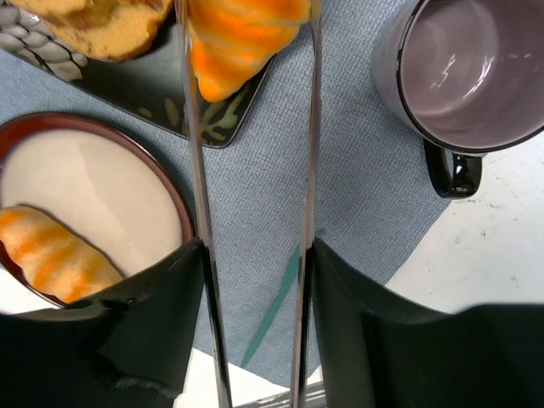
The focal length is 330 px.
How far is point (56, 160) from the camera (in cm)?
28.0
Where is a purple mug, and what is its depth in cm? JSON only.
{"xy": [471, 72], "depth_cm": 22.4}
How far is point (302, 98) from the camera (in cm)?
24.2
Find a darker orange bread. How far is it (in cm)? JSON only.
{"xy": [242, 39], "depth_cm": 18.0}
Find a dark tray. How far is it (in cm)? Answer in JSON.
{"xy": [144, 85], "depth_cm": 24.0}
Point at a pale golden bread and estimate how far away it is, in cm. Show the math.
Location: (54, 255)
Edge pixels: (32, 286), (71, 231)
Apparent span = sqrt((71 - 32)^2 + (286 - 231)^2) = 67 px
Actual span: about 5.8 cm
Depth = focal length * actual span / apparent span = 330 * 5.8 / 67 = 28.6 cm
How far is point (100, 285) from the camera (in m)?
0.30
